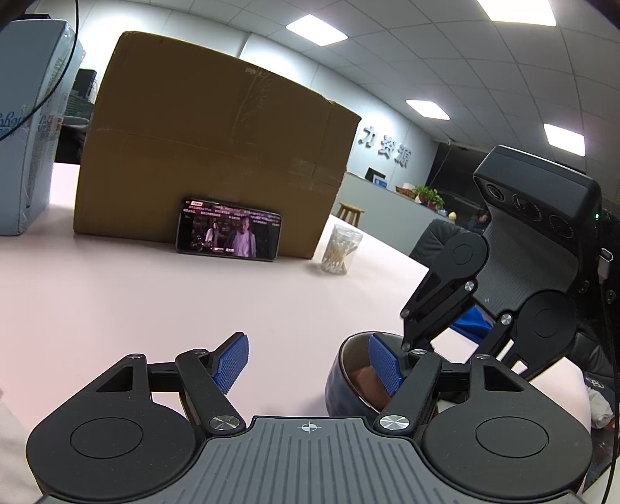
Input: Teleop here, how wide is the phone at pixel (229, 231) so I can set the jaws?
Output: Around 75 mm.
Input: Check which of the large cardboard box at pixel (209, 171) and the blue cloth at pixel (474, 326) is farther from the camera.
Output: The blue cloth.
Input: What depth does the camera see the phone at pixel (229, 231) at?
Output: Around 400 mm.
